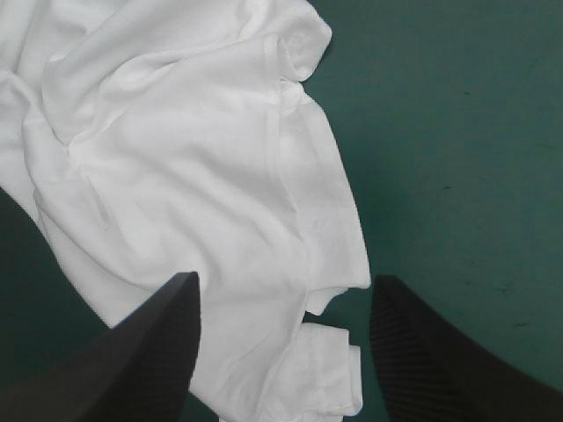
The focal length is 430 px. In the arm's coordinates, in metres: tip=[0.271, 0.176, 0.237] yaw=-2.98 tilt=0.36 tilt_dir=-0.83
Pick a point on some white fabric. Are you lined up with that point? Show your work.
White fabric: at (167, 145)
Spot straight below the gripper: (328, 230)
Offset right in the image ≈ -0.099 m
Offset up in the image ≈ 0.049 m
Image right, in the arm's axes = (cos(yaw), sin(yaw)) = (cos(-2.98), sin(-2.98)) = (-0.987, -0.161)
Image up, in the arm's axes = (-sin(yaw), cos(yaw)) = (0.161, -0.987)
Move = offset right × image right + offset up × image up = -0.099 × (-0.987, -0.161) + 0.049 × (0.161, -0.987) = (0.106, -0.032) m
Target = tip + move = (0.271, 0.176) + (0.106, -0.032) = (0.377, 0.144) m
Length of the move = √(0.106² + (-0.032)²) = 0.111 m
Lined up (within 0.02 m)? 0.111 ≥ 0.02, so no
